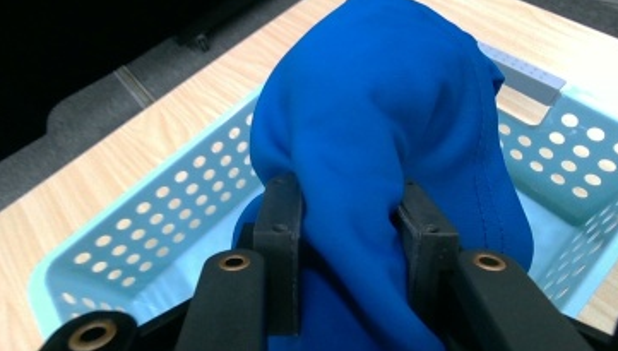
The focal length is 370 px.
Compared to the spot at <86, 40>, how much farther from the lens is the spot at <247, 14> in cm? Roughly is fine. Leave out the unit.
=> 33
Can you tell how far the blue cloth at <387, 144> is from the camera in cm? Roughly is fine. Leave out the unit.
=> 8
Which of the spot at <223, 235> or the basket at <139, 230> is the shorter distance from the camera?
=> basket at <139, 230>
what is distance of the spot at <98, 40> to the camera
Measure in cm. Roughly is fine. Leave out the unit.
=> 116
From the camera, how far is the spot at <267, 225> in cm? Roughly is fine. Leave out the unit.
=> 7
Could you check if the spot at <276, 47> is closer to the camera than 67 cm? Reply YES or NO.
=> YES.
